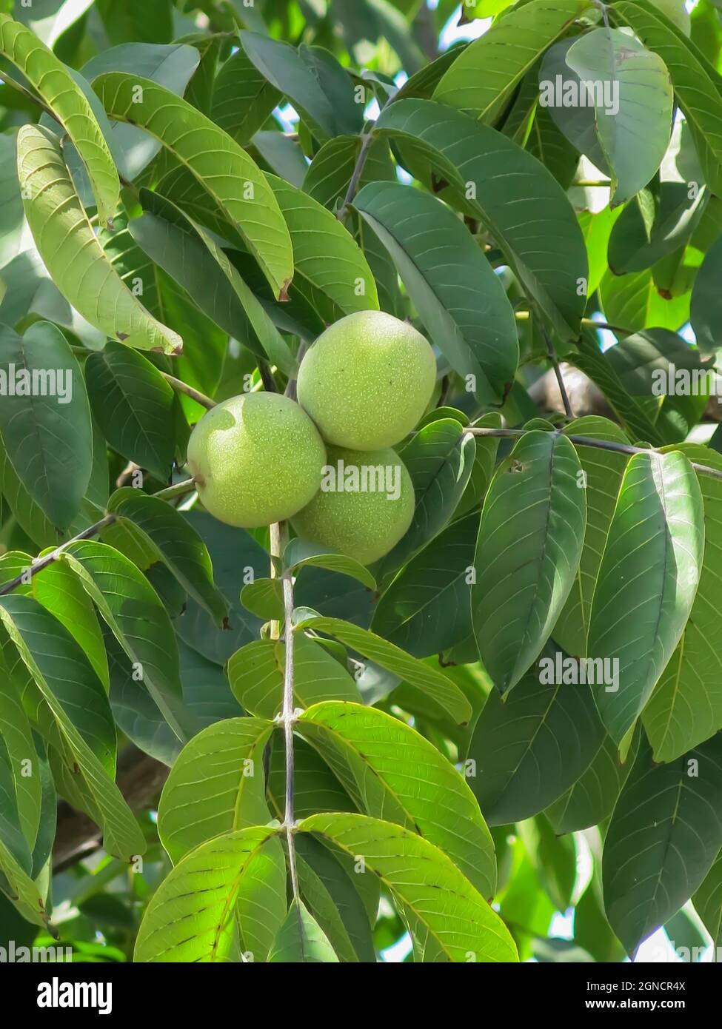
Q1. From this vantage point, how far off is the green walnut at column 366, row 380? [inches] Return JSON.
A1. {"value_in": 24.8}

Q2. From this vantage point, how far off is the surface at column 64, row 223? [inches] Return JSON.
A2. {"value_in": 23.7}

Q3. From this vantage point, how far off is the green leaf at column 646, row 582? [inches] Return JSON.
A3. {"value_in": 22.8}

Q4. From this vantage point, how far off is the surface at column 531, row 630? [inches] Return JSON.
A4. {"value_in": 23.7}

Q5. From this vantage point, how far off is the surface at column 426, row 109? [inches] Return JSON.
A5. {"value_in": 27.7}

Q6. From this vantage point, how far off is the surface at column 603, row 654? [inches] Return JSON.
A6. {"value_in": 22.7}

